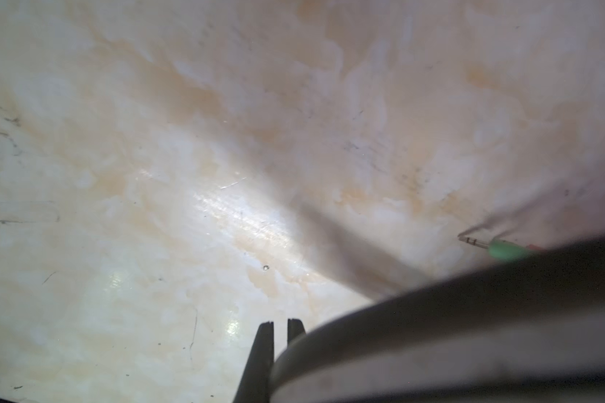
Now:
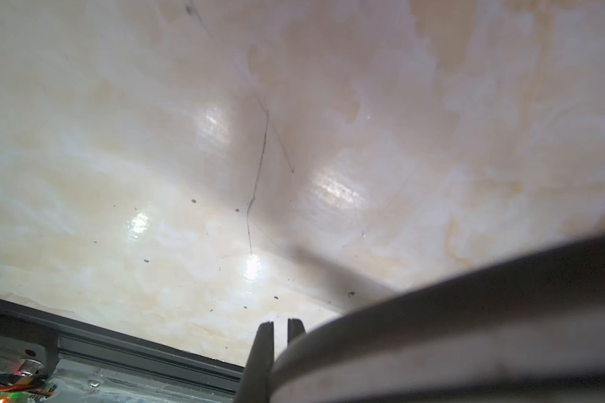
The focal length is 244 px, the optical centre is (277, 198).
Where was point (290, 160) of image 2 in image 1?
[210, 327]
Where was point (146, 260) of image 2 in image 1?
[127, 375]
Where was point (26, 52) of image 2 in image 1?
[85, 289]
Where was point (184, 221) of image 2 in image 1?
[153, 353]
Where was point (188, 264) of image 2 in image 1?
[154, 376]
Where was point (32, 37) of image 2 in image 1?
[89, 285]
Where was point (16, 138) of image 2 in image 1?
[67, 318]
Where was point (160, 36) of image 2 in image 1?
[147, 286]
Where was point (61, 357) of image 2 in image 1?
out of view
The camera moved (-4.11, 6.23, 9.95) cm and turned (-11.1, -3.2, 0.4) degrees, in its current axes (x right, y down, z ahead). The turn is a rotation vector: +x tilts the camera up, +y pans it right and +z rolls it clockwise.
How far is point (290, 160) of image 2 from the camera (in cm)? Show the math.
Same point in image 1: (210, 327)
Lens distortion: small, but non-square pixels can throw off triangulation
Depth ≈ 8.6 cm
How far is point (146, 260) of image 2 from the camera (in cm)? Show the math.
Same point in image 1: (127, 375)
Lens distortion: small, but non-square pixels can throw off triangulation
Depth ≈ 12.1 cm
